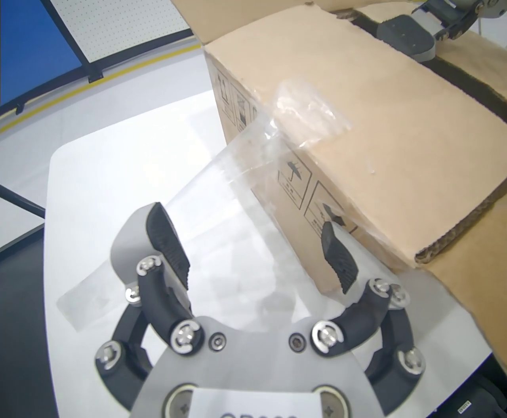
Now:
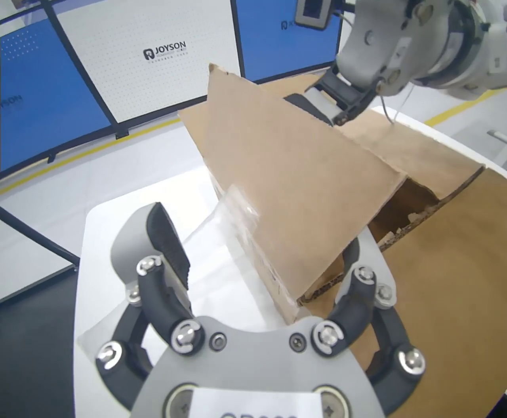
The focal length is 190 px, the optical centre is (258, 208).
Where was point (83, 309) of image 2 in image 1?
[54, 272]
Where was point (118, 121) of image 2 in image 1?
[90, 61]
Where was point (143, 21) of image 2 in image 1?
out of view
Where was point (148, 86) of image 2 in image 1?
[123, 15]
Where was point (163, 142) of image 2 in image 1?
[145, 85]
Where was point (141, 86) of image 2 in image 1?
[115, 15]
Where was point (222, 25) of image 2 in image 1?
out of view
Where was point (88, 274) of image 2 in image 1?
[57, 230]
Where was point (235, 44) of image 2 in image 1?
out of view
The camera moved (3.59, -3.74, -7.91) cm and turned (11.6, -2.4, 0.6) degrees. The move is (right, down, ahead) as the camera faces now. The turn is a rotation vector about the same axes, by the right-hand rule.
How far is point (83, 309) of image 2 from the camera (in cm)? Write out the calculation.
Match in image 1: (54, 272)
Lens distortion: too large to triangulate
Depth by eye: about 30.6 cm
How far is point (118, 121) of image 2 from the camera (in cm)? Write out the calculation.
Match in image 1: (90, 61)
Lens distortion: too large to triangulate
Depth by eye: about 186.8 cm
